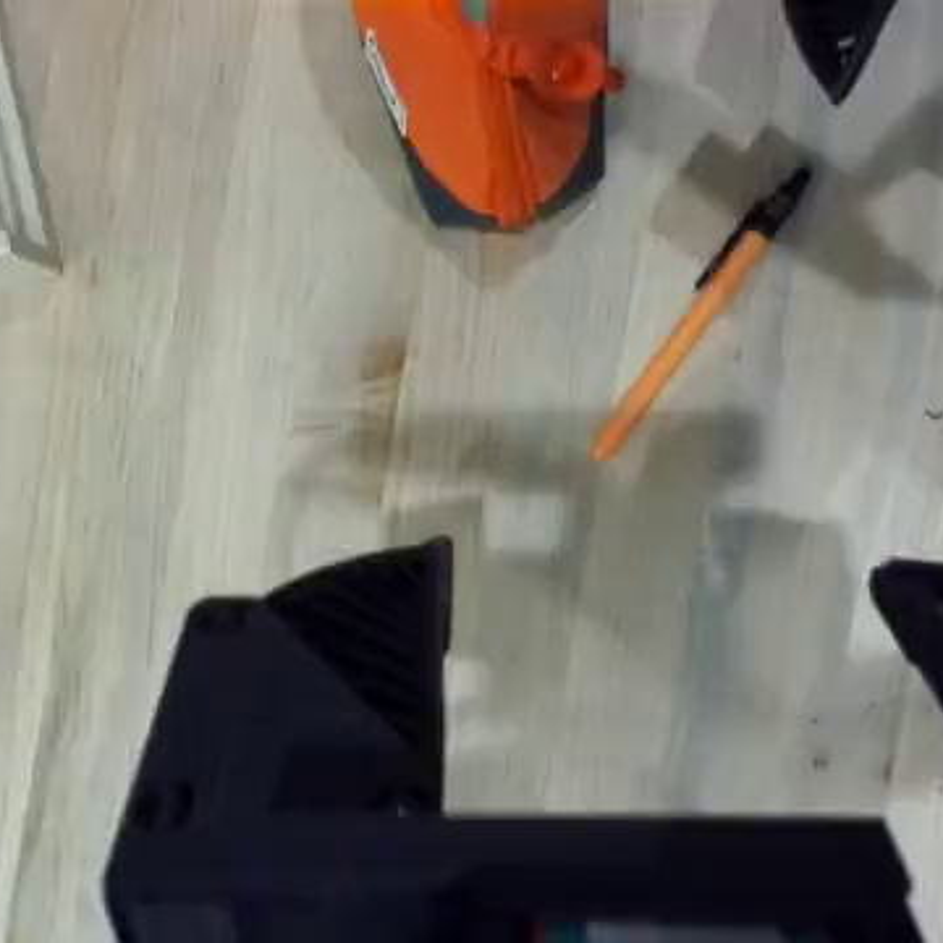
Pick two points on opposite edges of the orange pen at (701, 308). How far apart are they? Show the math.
True size ≈ 14.8 cm
Edges: (592, 458), (803, 168)
Size in the image = √((803 - 592)² + (458 - 168)²) = 359 px
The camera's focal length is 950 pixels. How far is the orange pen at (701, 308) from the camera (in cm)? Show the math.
Distance from the camera = focal length · true size / size in the image = 950 · 14.8 / 359 = 39.2 cm
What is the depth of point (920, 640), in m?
0.193
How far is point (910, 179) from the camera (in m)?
0.396
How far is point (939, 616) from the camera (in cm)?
18.7
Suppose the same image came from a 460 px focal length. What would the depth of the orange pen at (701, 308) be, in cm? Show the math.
Distance from the camera = focal length · true size / size in the image = 460 · 14.8 / 359 = 19.0 cm
